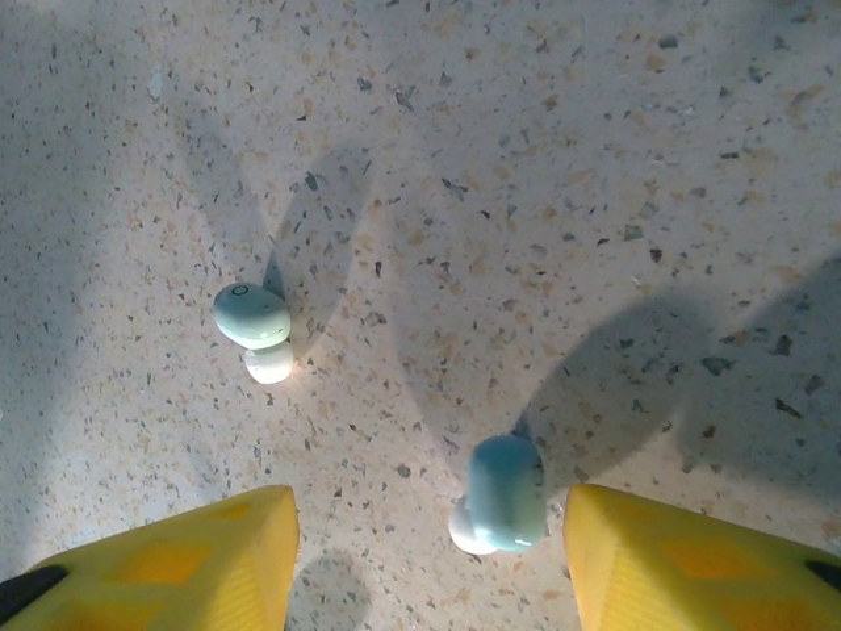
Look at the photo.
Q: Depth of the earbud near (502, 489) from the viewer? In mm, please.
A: 97
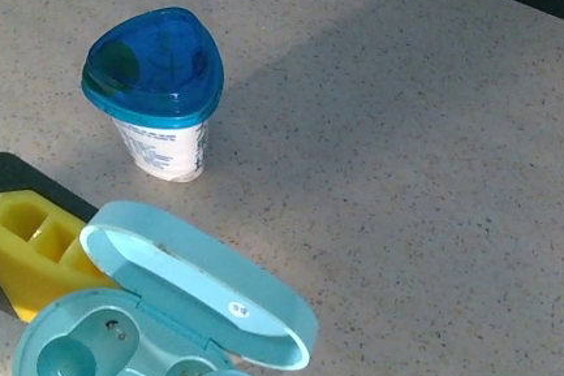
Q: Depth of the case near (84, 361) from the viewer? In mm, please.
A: 122
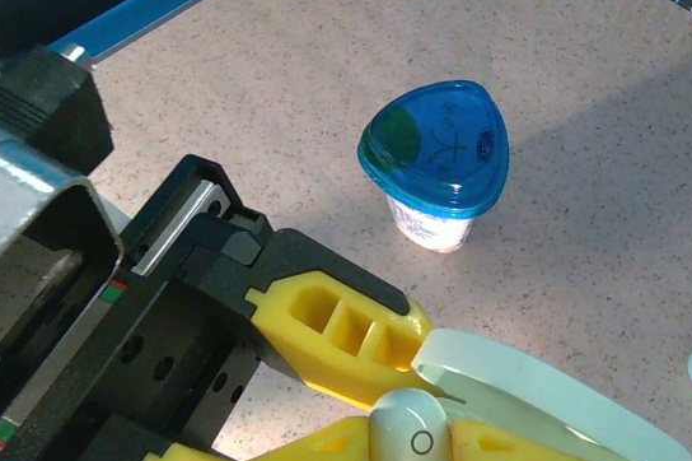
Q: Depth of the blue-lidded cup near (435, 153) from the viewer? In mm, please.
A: 320
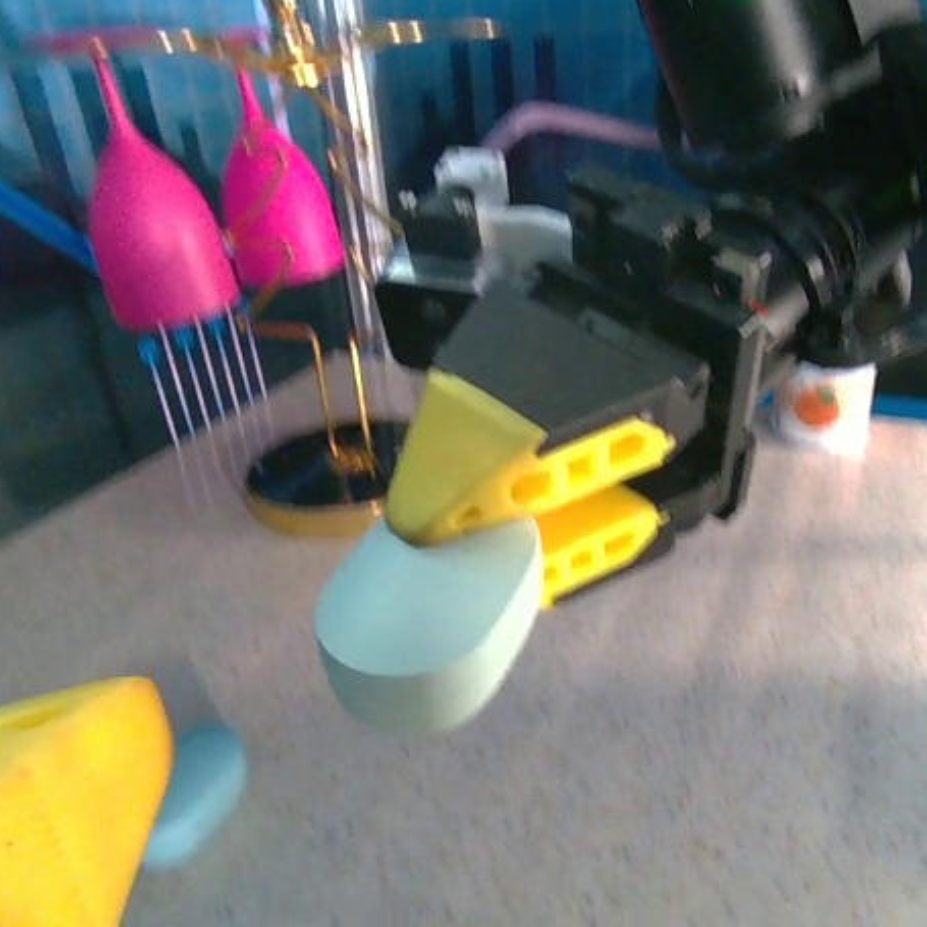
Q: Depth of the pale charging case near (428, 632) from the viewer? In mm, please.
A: 154
